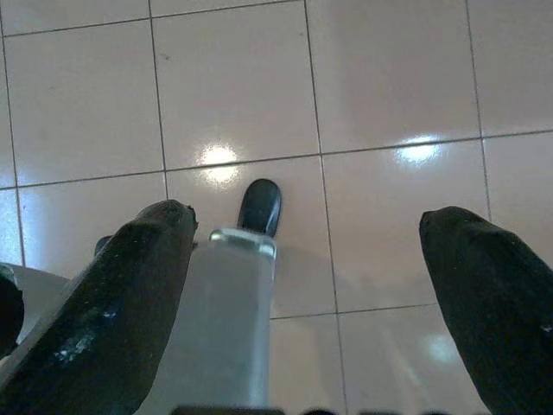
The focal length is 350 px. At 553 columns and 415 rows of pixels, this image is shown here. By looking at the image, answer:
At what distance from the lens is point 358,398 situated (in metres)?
0.65

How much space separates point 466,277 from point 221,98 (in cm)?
61.5

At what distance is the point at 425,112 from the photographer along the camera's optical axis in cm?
62.9

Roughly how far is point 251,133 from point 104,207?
30.5 cm

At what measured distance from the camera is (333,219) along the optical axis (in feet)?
2.10

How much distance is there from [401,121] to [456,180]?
5.73 inches

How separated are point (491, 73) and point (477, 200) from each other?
22.8 centimetres

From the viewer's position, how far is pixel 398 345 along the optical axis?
64.4 centimetres

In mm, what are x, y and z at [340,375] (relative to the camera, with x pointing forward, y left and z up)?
(651, -123, -322)

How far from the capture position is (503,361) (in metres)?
0.07

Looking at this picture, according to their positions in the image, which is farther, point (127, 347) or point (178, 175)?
point (178, 175)

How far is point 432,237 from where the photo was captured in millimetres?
95

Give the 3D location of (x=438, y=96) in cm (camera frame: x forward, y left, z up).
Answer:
(62.8, -29.5, 19.1)

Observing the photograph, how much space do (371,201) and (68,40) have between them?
0.63 m

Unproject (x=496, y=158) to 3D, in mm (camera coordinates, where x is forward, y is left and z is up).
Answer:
(627, -399, 79)

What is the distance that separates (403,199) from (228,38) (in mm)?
430

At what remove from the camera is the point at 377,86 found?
63.0 cm

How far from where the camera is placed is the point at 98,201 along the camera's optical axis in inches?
25.75

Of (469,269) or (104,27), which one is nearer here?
(469,269)

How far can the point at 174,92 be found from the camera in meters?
0.64

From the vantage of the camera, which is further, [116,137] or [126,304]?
[116,137]
